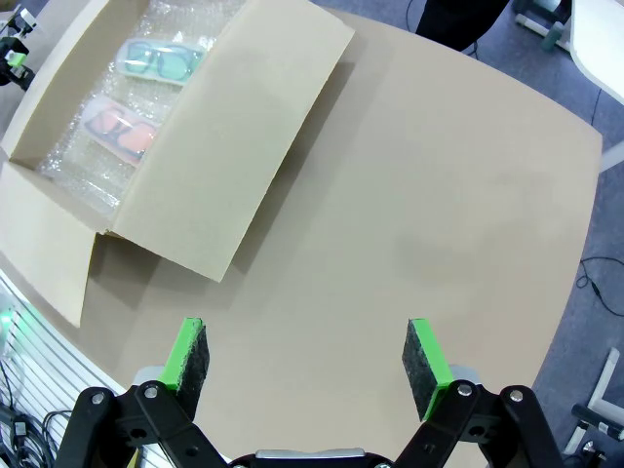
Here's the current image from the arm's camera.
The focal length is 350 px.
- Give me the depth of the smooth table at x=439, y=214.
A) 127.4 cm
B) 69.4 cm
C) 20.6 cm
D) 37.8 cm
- D
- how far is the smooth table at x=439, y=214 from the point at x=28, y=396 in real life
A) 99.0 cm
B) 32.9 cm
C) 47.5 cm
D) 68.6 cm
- D
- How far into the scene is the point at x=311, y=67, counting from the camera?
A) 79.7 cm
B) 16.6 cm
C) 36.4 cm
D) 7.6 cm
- C
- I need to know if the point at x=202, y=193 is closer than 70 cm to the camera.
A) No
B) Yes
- B
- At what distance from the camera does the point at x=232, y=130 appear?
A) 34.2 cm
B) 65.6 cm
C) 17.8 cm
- A
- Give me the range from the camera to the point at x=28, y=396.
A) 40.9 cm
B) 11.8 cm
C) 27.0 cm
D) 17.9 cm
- A
